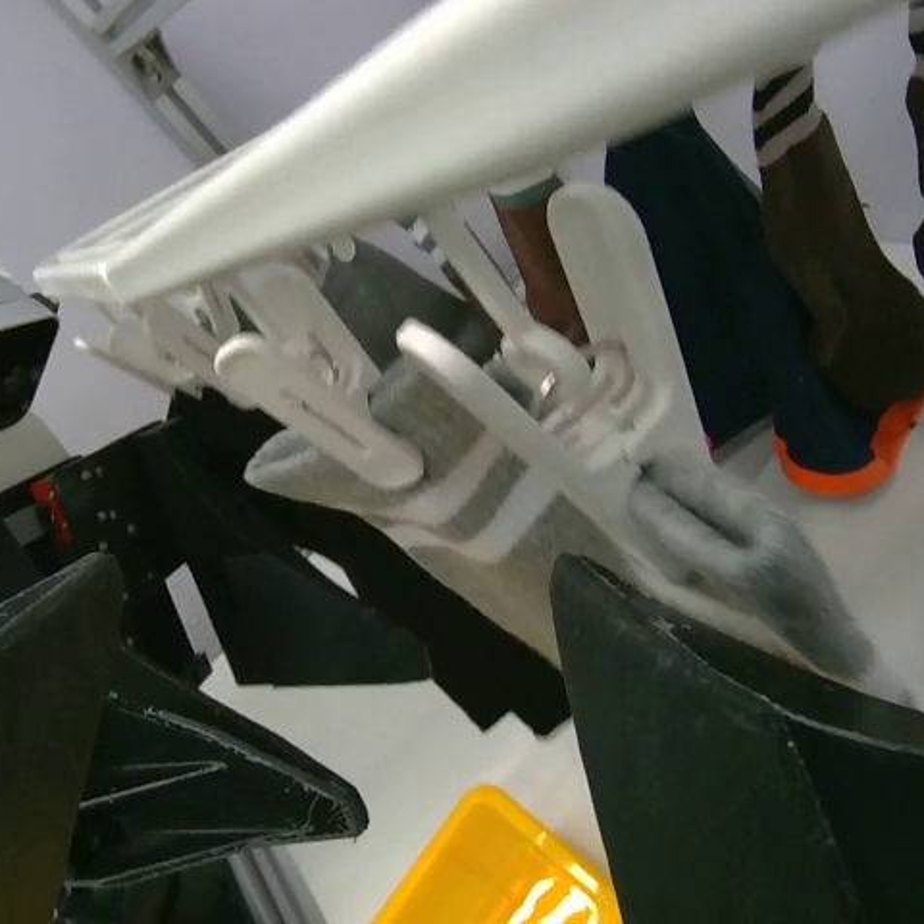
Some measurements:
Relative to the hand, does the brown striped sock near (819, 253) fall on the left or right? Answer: right
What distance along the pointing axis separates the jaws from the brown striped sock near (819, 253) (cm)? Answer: 27.2
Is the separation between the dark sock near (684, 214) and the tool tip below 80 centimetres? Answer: yes
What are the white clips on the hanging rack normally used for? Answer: They are normally used to hold laundry in place while it hangs to dry.
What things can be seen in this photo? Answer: The photo shows socks hanging from a white rack with clips, a yellow plastic container and black gripper fingers.
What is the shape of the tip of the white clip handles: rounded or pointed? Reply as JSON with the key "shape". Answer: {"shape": "rounded"}
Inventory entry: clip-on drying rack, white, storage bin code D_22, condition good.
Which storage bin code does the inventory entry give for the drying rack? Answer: The inventory entry gives the storage bin code D_22.
